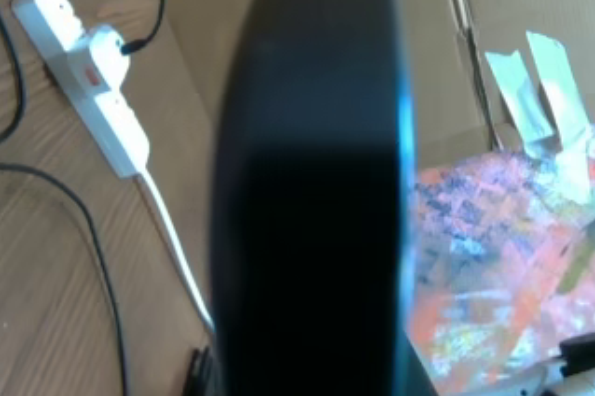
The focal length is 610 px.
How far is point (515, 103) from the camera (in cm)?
100.8
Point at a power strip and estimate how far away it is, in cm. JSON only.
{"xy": [84, 58], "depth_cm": 54.0}
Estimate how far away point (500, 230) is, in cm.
110.4
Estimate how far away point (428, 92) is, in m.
1.002
